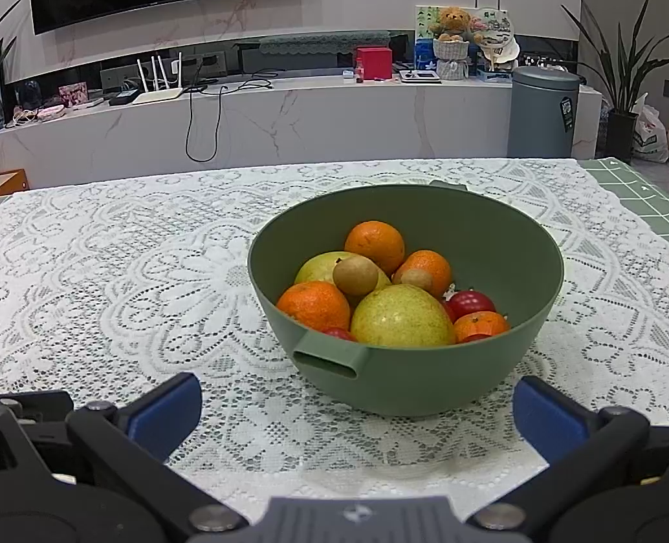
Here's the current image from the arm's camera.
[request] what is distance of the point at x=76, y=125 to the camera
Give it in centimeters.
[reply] 175.0 cm.
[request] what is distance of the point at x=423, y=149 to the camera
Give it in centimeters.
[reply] 182.2 cm.
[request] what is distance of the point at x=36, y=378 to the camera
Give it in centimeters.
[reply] 32.0 cm.
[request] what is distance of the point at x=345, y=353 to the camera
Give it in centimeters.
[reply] 21.6 cm.
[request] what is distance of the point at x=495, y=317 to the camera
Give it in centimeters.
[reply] 29.6 cm.
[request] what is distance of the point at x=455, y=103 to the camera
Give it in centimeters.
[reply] 172.5 cm.
